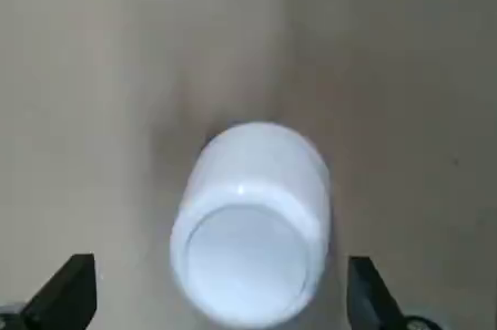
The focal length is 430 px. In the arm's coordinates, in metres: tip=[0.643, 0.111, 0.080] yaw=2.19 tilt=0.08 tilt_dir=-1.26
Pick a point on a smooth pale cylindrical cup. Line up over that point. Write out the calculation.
Smooth pale cylindrical cup: at (253, 220)
Where the gripper would land: (224, 263)
Error right in the picture ~ 0.011 m
Error up in the picture ~ 0.019 m
Picture right, in the arm's axes = (cos(yaw), sin(yaw)) = (cos(2.19), sin(2.19)) = (-0.580, 0.814)
Picture up, in the arm's axes = (-sin(yaw), cos(yaw)) = (-0.814, -0.580)
Move = error right * picture right + error up * picture up = 0.011 * (-0.580, 0.814) + 0.019 * (-0.814, -0.580) = (-0.022, -0.002) m
Goal = tip + move = (0.643, 0.111) + (-0.022, -0.002) = (0.621, 0.109) m
Length of the move = sqrt((-0.022)**2 + (-0.002)**2) = 0.022 m
Lined up before moving (within 0.02 m)? 0.022 >= 0.02, so no
